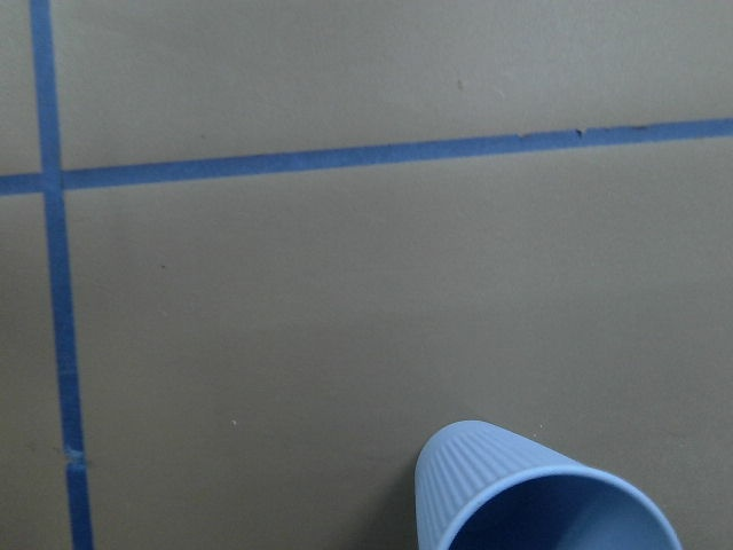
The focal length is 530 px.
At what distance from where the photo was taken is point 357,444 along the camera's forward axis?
0.27 metres

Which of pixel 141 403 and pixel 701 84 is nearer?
pixel 141 403

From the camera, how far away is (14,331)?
25.7 cm

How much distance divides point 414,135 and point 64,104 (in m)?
0.17

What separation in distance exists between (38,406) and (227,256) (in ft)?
0.38

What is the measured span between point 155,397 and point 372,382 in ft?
0.35

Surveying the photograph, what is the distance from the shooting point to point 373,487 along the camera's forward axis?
10.43 inches

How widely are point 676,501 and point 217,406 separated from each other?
0.786ft

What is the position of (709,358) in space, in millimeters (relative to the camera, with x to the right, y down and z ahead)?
(179, 42, 277)

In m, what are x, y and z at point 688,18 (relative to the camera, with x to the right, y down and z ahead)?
(0.172, -0.139, 0.283)

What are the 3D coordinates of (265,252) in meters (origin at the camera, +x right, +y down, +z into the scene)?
(-0.051, -0.013, 0.265)

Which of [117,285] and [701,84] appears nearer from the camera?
[117,285]

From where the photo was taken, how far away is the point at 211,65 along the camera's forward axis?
0.875 feet

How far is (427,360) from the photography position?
26.9cm

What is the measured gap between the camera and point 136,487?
25.8 centimetres

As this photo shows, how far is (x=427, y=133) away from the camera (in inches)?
10.72

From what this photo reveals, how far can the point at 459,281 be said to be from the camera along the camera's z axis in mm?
271

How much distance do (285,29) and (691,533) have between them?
1.090ft

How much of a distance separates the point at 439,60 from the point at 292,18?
0.08 meters

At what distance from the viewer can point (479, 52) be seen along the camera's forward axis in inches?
10.84
